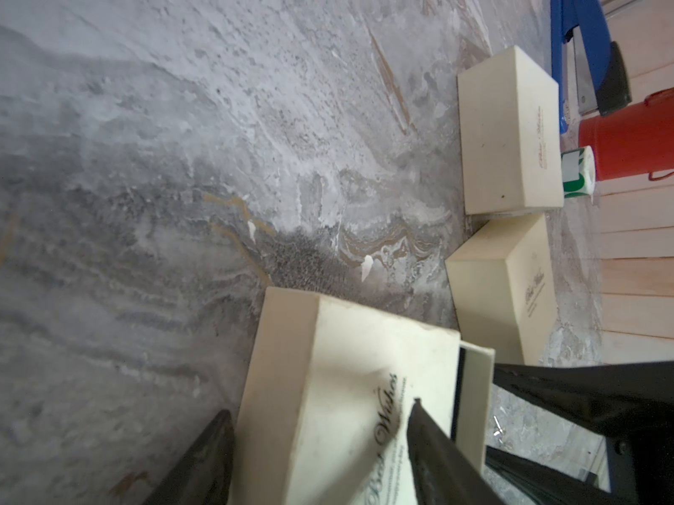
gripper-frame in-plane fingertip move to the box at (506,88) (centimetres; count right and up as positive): 11.4, 9.7
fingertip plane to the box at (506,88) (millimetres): 136
